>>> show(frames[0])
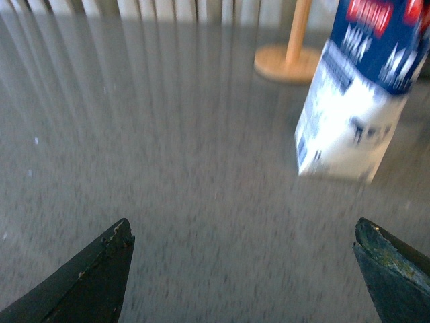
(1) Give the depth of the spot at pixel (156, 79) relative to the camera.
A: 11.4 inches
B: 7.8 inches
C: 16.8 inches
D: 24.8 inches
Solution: C
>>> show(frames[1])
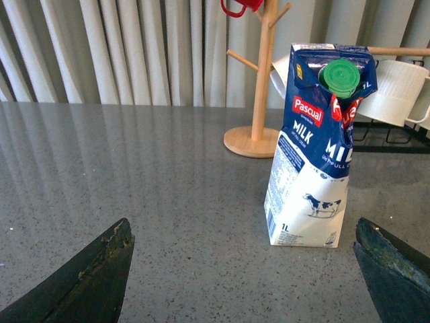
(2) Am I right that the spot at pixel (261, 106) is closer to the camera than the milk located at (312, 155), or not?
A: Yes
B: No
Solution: B
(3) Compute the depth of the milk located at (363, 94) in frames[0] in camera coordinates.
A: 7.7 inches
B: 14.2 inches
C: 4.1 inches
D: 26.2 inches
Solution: A
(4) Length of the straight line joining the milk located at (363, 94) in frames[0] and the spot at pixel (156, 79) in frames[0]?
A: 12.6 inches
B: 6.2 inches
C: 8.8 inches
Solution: A
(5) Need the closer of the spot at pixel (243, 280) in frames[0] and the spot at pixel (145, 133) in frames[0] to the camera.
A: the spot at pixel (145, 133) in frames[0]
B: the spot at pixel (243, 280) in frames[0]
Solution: B
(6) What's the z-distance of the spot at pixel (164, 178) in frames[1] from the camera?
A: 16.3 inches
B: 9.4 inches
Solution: A
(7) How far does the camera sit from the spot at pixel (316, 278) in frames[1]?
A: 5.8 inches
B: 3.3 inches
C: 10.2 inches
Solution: C
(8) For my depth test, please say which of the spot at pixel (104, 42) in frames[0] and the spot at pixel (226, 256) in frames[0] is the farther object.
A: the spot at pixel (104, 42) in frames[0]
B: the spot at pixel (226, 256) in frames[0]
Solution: A
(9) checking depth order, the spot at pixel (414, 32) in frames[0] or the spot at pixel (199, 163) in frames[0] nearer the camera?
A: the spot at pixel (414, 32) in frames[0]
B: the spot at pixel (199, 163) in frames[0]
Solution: A
